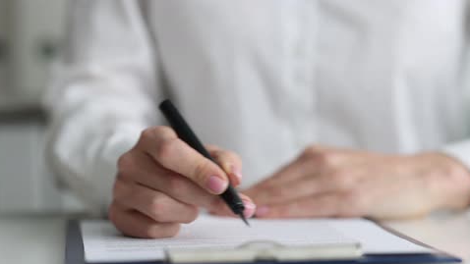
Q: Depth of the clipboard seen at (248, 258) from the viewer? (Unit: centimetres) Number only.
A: 74.3
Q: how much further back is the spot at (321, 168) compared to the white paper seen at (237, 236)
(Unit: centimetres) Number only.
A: 15.4
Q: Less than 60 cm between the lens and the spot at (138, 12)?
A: no
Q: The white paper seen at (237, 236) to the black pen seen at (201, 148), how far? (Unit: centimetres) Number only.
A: 6.0
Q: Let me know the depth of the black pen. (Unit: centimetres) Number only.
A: 81.9
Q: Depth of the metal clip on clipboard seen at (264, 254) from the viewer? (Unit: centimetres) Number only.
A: 74.3
